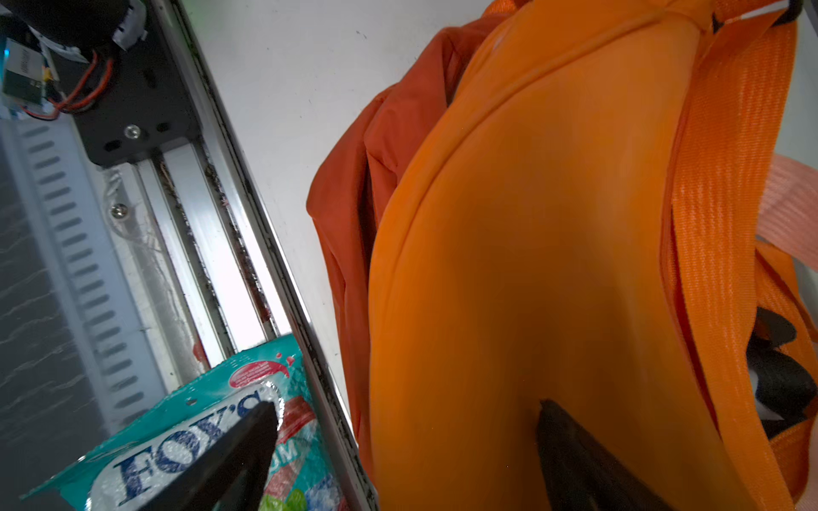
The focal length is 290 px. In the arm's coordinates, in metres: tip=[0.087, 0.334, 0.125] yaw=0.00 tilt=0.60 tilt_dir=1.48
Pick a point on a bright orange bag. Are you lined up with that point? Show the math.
Bright orange bag: pixel (623, 107)
Where the gripper would land if it went straight down: (397, 349)
Error right in the image: about 0.085 m
Error up in the image: about 0.107 m
Image right, in the arm's axes = (cos(yaw), sin(yaw)) = (cos(0.00), sin(0.00)) = (1.000, 0.000)
Image up, in the arm's axes = (-sin(yaw), cos(yaw)) = (0.000, 1.000)
Move = error right * image right + error up * image up = 0.085 * (1.000, 0.000) + 0.107 * (0.000, 1.000) = (0.085, 0.107) m
Target = tip + move = (0.087, 0.334) + (0.085, 0.107) = (0.172, 0.441) m
Length of the move = sqrt(0.085^2 + 0.107^2) = 0.137 m
Lined up (within 0.02 m)? 0.137 >= 0.02, so no
